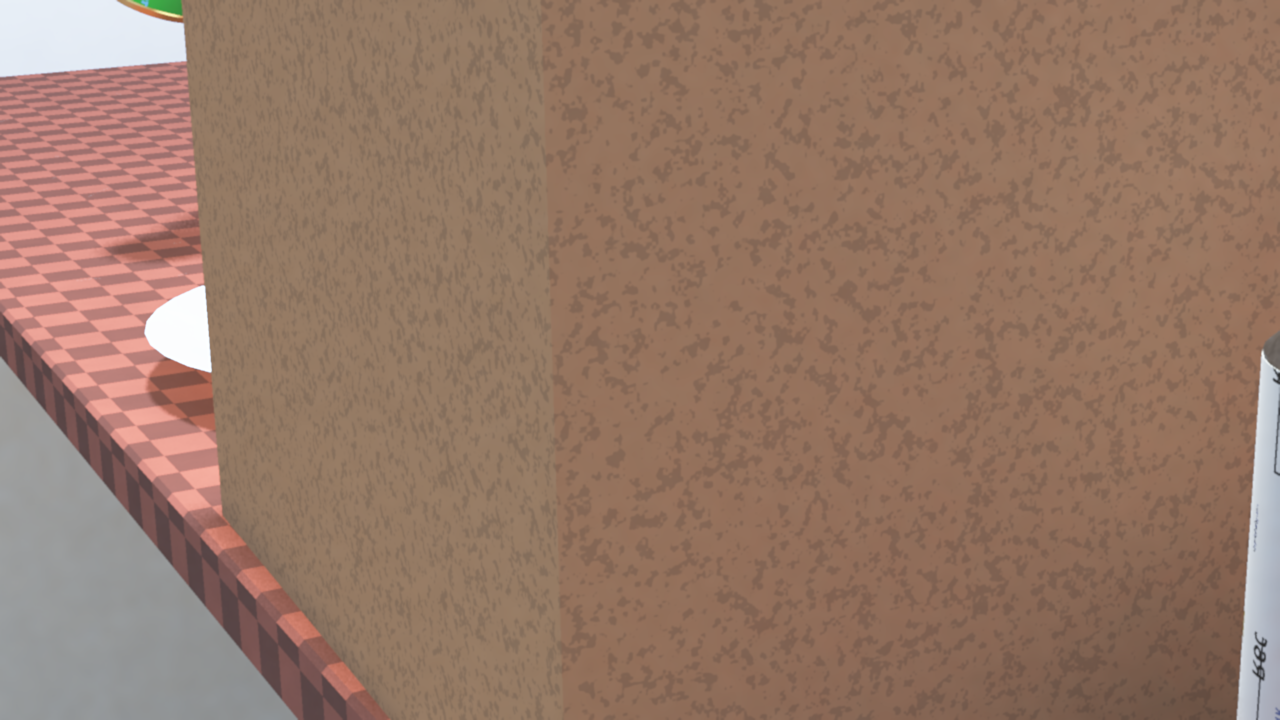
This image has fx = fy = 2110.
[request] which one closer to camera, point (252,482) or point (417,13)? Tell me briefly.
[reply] Should be point (417,13).
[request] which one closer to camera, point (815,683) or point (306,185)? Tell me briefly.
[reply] Should be point (815,683).
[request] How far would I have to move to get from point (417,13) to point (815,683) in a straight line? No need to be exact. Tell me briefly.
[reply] I get 0.18 m.
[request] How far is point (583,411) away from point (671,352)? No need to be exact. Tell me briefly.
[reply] Approximately 0.02 m.
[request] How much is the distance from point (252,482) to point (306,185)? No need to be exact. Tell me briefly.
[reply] 0.14 m or so.
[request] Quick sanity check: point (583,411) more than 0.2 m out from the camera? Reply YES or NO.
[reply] YES
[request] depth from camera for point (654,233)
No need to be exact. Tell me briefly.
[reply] It's about 0.43 m away.
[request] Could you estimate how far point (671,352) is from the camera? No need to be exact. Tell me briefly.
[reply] Estimated at 0.44 m.
